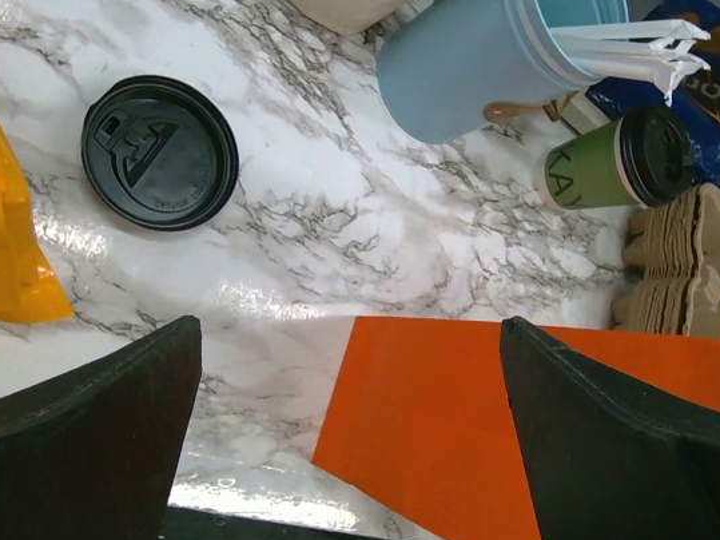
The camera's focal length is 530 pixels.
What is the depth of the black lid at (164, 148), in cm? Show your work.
Actual size ~ 8.9 cm
Edges: (108, 205), (210, 103)
Size in the image = sqrt((210 - 108)**2 + (205 - 103)**2) = 144 px
Depth = focal length * actual size / size in the image = 530 * 8.9 / 144 = 32.8 cm
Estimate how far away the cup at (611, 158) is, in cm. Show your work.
Actual size ~ 7.2 cm
Edges: (597, 129), (632, 203)
Size in the image = sqrt((632 - 597)**2 + (203 - 129)**2) = 82 px
Depth = focal length * actual size / size in the image = 530 * 7.2 / 82 = 46.5 cm
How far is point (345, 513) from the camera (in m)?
0.377
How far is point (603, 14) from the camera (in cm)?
36.9
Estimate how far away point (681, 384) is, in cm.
19.3
